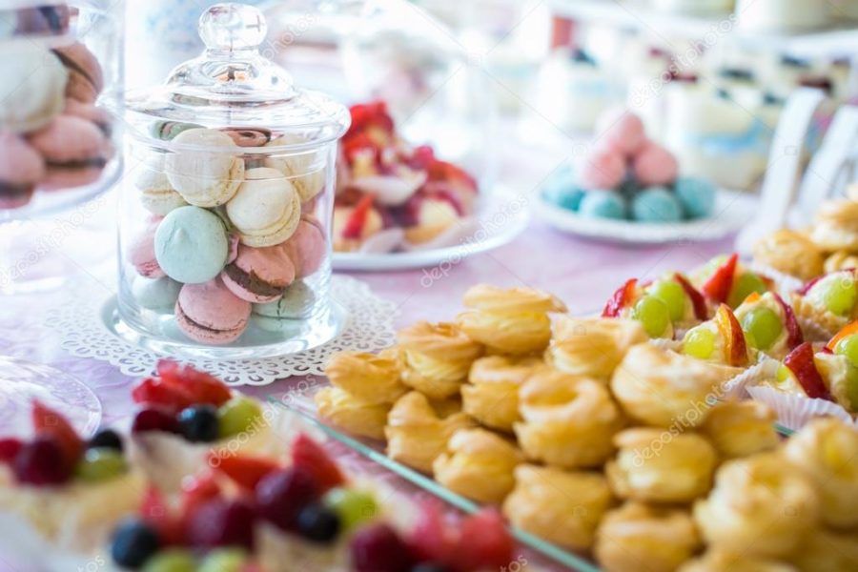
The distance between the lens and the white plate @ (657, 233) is 45 inches.
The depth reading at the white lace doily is 34 inches.
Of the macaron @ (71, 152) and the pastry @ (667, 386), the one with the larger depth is the macaron.
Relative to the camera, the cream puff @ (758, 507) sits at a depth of 26 inches.
